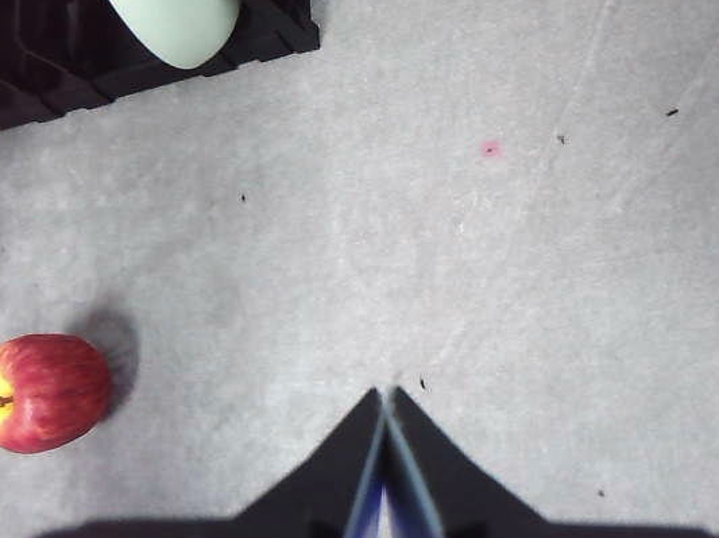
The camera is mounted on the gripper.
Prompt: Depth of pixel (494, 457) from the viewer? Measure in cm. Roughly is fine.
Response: Roughly 31 cm.

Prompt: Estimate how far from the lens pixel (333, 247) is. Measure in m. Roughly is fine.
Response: Roughly 0.36 m.

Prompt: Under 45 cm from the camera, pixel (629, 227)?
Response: Yes.

